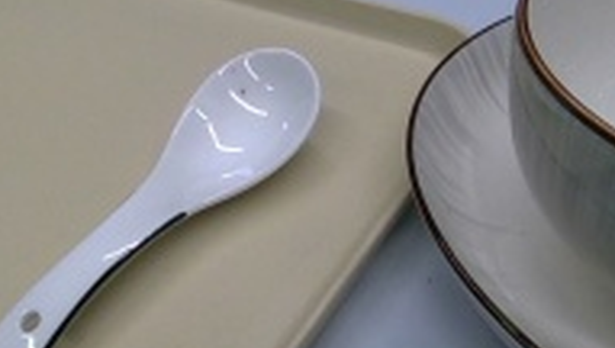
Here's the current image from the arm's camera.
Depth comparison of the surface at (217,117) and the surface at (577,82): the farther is the surface at (217,117).
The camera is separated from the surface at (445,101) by 206 mm.
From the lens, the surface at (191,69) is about 268 mm away.
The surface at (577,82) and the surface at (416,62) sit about 93 mm from each other.
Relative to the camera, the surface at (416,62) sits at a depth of 265 mm.
